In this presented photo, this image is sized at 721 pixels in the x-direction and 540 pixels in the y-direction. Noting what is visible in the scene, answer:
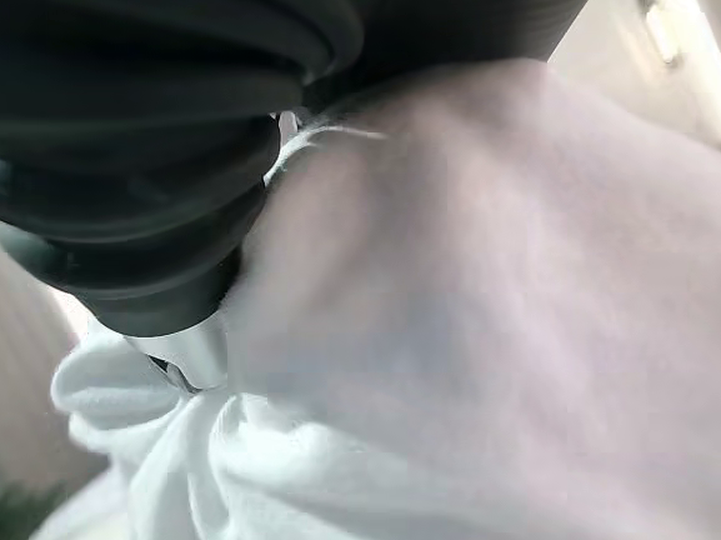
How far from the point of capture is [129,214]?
0.197 feet

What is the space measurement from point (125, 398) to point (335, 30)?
0.109 m

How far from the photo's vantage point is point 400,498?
8.7 cm

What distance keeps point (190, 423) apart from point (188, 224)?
6.0 centimetres

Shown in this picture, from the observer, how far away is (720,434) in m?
0.095

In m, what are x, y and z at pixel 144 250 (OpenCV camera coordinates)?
(-0.038, -0.003, 0.069)

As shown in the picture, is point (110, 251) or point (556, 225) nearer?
point (110, 251)

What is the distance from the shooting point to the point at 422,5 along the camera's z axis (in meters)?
0.076

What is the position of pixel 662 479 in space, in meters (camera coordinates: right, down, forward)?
(0.071, 0.049, 0.092)

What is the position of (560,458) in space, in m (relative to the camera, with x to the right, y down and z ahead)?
(0.046, 0.043, 0.089)

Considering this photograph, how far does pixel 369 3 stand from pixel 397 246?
0.044m

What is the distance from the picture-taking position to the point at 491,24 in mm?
83

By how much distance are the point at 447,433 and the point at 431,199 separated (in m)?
0.053

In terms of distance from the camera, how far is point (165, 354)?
0.079 metres

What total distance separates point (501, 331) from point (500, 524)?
0.143 ft

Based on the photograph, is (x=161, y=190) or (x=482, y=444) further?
(x=482, y=444)

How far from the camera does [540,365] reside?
0.303ft

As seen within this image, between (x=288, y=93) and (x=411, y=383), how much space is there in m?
0.064

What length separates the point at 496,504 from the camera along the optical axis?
0.087 m

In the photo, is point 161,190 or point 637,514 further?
point 637,514

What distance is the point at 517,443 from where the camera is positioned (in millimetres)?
89
